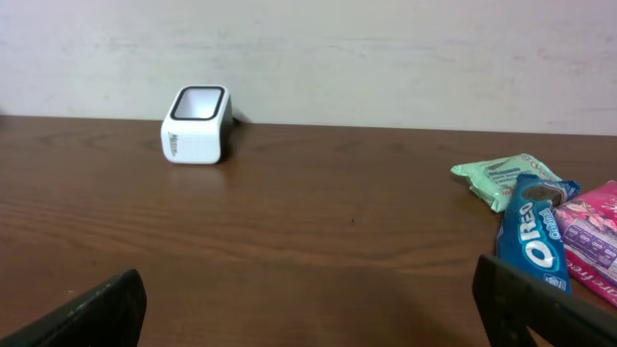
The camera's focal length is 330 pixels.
What's the depth to the surface at (138, 224), in metres?
0.372
i need the depth for the surface at (286, 310)
Measure in metres.
0.278
which one is more distant the surface at (15, 118) or the surface at (386, 139)
surface at (15, 118)
Tell me how far into the scene the surface at (587, 146) sits, measured from the camera. Measure in metres.
0.542
How far away from the viewer does the surface at (99, 160) sit, in metres?
0.497
